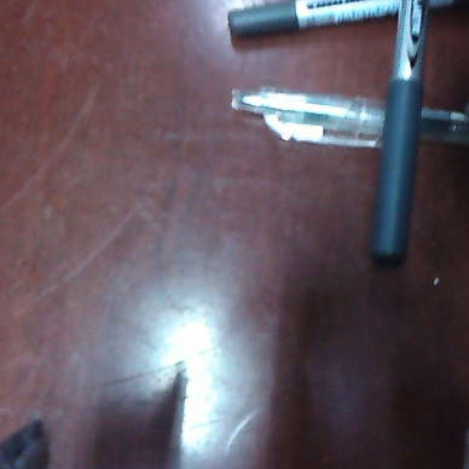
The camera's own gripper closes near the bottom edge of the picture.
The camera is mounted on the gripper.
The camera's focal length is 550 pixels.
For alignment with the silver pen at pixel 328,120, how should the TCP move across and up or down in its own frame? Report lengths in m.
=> Right by 0.014 meters; up by 0.023 meters
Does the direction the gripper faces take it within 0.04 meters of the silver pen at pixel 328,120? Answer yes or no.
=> Yes
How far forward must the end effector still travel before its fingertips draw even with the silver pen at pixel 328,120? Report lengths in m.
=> Approx. 0.114 meters
